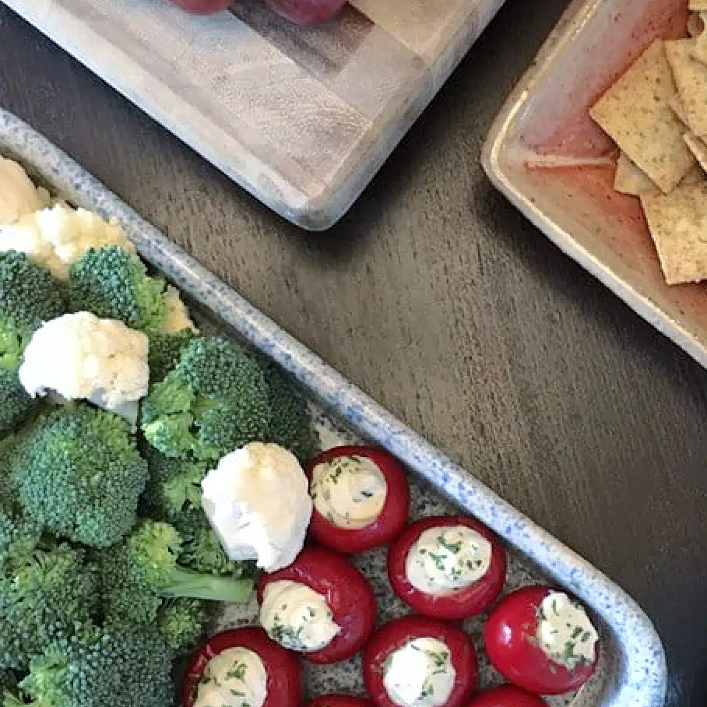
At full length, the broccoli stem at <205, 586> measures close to one inch.
